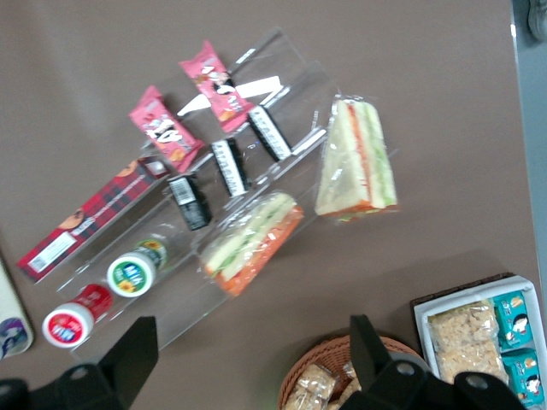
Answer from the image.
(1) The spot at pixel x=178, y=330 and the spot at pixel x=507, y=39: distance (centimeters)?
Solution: 76.6 cm.
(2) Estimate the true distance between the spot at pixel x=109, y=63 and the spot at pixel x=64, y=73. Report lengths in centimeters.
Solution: 7.6 cm.
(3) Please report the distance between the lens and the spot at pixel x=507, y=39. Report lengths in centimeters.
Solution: 54.1 cm.
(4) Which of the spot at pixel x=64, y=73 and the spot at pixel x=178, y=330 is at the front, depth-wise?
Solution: The spot at pixel x=64, y=73.
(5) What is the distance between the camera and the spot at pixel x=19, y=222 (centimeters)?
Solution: 56.9 cm.
